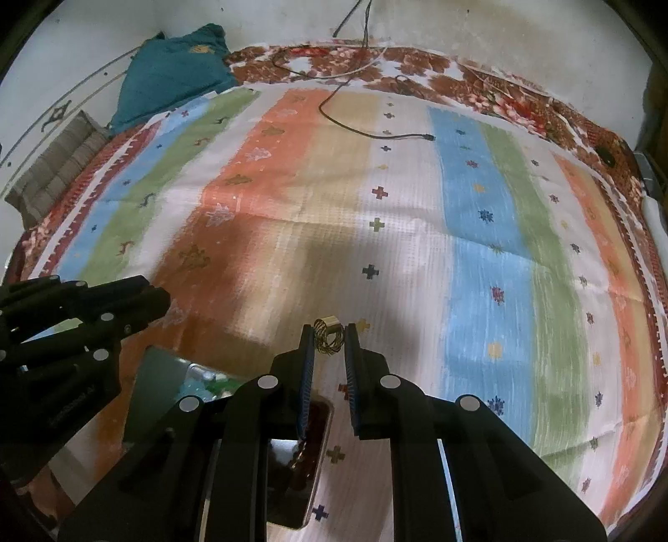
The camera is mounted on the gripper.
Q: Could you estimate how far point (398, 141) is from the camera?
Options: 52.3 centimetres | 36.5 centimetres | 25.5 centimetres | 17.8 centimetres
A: 36.5 centimetres
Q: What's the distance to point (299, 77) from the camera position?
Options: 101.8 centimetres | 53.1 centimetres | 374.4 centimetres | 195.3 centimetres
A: 53.1 centimetres
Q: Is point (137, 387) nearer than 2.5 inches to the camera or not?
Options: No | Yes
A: No
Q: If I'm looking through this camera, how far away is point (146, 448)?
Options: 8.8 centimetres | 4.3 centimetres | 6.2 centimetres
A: 4.3 centimetres
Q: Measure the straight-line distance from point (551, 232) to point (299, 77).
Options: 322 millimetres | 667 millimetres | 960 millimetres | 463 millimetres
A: 667 millimetres
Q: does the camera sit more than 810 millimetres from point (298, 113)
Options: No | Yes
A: No
